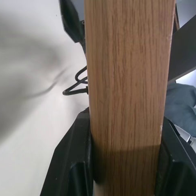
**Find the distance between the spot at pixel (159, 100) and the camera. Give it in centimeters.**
Approx. 6.0 cm.

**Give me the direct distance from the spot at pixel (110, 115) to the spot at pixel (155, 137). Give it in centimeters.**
Approx. 2.0 cm.

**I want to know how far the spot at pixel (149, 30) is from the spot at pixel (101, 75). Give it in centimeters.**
Approx. 2.4 cm.

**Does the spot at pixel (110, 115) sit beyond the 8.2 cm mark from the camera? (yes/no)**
No.

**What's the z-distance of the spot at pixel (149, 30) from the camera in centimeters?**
Approx. 5.7 cm.

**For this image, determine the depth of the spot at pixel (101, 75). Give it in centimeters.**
Approx. 6.0 cm.

